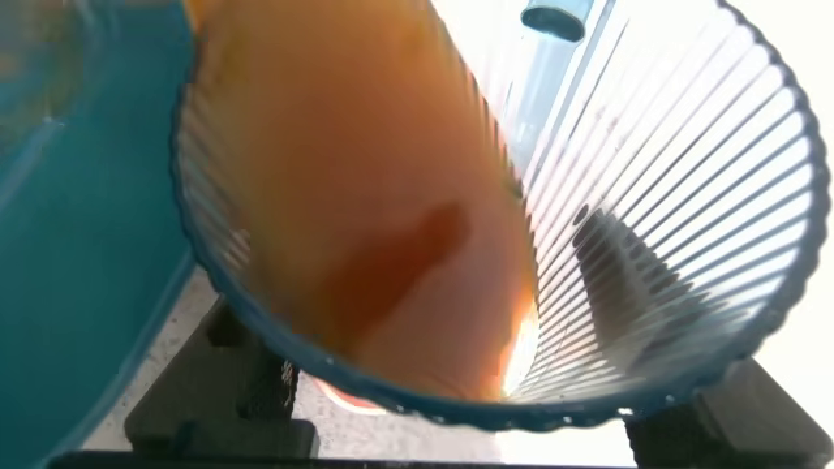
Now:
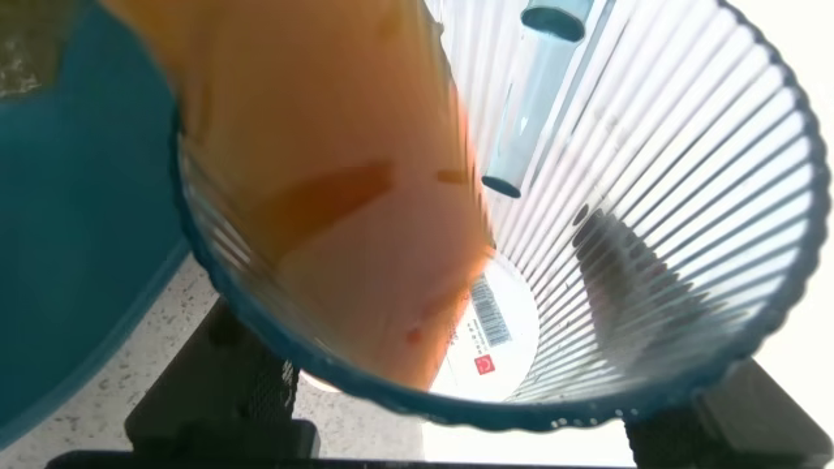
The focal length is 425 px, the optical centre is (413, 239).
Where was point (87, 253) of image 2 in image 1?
[94, 306]
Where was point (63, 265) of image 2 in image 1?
[74, 319]
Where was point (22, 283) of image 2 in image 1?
[41, 341]
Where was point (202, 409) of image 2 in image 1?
on the gripper
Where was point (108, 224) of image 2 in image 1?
[111, 276]
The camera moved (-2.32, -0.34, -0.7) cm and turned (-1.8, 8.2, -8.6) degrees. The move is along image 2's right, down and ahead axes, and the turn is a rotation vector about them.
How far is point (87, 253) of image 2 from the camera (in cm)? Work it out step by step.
Same point in image 1: (94, 306)
Lens distortion: small
Without the rotation = (94, 306) rotated by (1.8, -8.2, 8.6) degrees = (-19, 241)
Disparity in x = -19 - 87 = -106 px
Pixels from centre = -19 - 413 = -432 px
Depth = (focal length · move right - pixels from centre · move ahead) / disparity = (425 · (-2.32) - (-432) · (-0.7)) / (-106) = (-986 - 302.4) / (-106) = -1288.4 / (-106) = 12.2 cm
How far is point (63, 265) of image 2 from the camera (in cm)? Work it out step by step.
Same point in image 1: (74, 319)
Lens distortion: small
Without the rotation = (74, 319) rotated by (1.8, -8.2, 8.6) degrees = (-46, 252)
Disparity in x = -46 - 63 = -109 px
Pixels from centre = -46 - 413 = -459 px
Depth = (focal length · move right - pixels from centre · move ahead) / disparity = (425 · (-2.32) - (-459) · (-0.7)) / (-109) = (-986 - 321.3) / (-109) = -1307.3 / (-109) = 12.0 cm
